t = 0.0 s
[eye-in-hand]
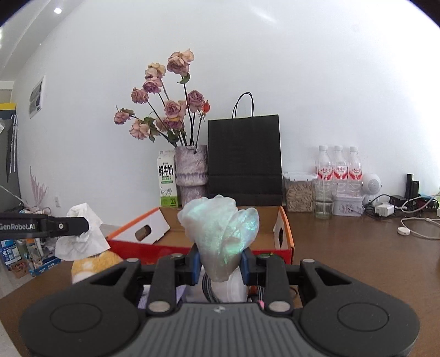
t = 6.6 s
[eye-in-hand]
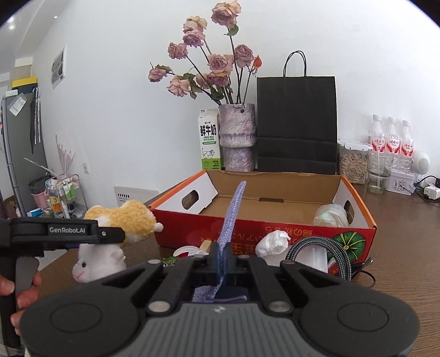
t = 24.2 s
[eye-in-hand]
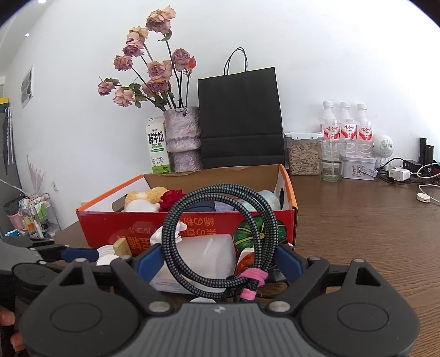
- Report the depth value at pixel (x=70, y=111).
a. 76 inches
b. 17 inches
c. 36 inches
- c
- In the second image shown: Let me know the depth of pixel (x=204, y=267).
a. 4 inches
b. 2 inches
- a
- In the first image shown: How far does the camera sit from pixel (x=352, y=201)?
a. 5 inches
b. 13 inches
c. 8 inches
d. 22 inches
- d
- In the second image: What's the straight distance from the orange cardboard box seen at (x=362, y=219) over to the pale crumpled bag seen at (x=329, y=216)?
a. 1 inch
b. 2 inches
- b
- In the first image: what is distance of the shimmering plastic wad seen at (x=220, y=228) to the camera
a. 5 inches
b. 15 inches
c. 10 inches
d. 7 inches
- a
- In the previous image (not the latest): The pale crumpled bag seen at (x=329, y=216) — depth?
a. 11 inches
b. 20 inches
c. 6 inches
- a
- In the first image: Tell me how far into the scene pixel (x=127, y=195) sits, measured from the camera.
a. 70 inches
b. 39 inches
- b
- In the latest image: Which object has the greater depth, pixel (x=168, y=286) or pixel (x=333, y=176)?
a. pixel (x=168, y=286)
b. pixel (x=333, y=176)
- b
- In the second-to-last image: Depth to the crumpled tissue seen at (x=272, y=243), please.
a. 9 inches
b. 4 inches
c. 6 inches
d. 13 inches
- a
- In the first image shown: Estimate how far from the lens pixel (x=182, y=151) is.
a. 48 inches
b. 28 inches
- b
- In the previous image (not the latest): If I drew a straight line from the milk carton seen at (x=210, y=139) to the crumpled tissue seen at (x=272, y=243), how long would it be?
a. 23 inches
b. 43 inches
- a
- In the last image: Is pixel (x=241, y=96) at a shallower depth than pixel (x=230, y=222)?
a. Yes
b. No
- b
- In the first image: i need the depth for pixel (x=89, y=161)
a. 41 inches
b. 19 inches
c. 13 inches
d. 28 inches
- a
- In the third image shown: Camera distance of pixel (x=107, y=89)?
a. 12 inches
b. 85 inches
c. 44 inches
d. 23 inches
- d
